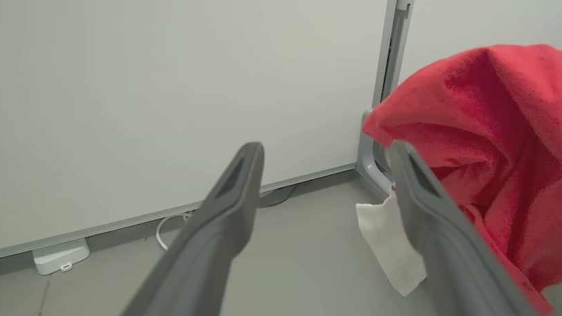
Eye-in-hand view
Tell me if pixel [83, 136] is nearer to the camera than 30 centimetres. No
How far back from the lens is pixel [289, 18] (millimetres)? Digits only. 637
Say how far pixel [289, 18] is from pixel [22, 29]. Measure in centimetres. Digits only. 41.8
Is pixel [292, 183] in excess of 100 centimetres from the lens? No
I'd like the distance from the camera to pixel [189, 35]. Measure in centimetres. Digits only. 59.7
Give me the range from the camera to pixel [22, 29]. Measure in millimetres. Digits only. 521
